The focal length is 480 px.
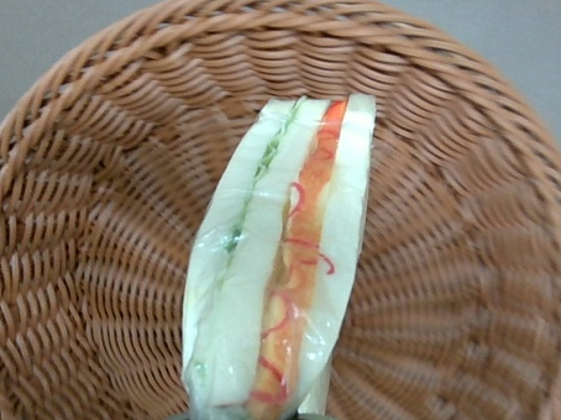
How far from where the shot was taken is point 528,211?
21.1 centimetres

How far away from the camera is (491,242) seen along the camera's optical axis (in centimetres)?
23.7

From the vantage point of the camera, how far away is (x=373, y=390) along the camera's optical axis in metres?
0.267

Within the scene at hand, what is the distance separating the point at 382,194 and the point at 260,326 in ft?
0.459

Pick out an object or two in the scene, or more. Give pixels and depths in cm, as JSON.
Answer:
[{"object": "basket", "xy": [82, 247], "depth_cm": 26.1}, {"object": "wrapped sandwich", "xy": [281, 271], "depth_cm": 13.4}]

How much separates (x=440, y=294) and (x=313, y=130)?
0.454ft

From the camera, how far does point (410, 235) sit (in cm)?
24.7

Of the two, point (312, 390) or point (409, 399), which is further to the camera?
point (409, 399)

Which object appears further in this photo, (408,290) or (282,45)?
(408,290)

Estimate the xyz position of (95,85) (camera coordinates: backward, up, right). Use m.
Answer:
(-0.206, 0.052, -0.077)

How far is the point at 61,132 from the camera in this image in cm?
21.5

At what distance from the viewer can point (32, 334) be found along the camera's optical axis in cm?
24.5

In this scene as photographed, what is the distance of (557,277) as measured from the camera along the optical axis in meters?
0.210

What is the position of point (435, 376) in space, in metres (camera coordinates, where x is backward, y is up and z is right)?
(-0.261, -0.093, 0.087)

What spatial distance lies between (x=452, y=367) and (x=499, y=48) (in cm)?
16.9

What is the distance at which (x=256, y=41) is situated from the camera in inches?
8.09

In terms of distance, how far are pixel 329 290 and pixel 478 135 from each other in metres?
0.119

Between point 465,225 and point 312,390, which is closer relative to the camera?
point 312,390
